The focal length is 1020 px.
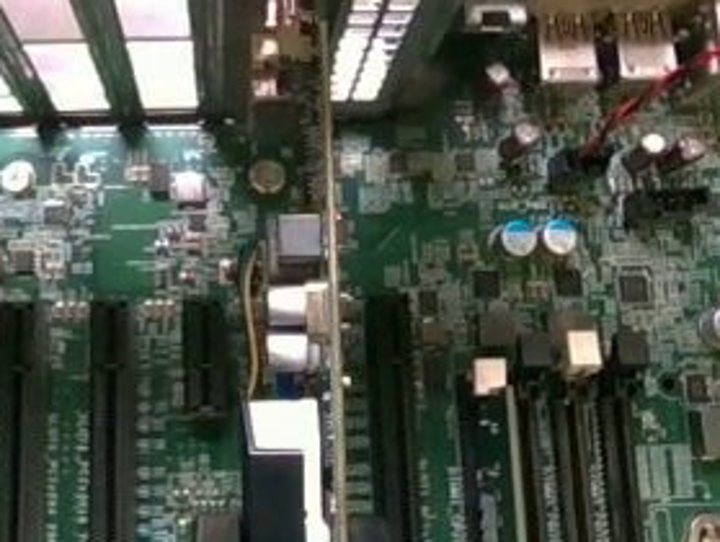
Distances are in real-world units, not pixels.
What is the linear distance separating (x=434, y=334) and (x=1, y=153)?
109 mm

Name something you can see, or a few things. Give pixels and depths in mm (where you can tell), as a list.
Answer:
- green motherboard (89, 233): 230 mm
- gpu (282, 499)

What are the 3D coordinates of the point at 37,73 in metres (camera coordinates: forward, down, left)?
(0.204, -0.041, 0.068)

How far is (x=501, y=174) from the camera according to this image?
0.803ft

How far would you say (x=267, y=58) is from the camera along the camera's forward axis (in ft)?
0.62

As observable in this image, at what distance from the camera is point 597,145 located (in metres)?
0.23

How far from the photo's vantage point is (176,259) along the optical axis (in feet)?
0.76

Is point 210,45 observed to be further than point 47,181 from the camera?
No

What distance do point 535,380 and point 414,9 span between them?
3.45 inches

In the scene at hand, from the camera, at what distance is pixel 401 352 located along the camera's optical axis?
0.23m

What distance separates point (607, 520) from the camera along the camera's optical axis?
0.23 meters

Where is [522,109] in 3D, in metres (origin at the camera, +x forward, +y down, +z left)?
(0.245, -0.038, -0.038)

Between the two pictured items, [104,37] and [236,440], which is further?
[236,440]

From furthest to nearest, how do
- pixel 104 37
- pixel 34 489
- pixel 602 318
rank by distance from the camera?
pixel 602 318 → pixel 34 489 → pixel 104 37

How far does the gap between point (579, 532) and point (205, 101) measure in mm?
124

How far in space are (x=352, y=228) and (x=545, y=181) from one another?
47mm

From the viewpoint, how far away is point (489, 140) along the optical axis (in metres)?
0.25

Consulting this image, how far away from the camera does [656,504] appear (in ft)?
0.78
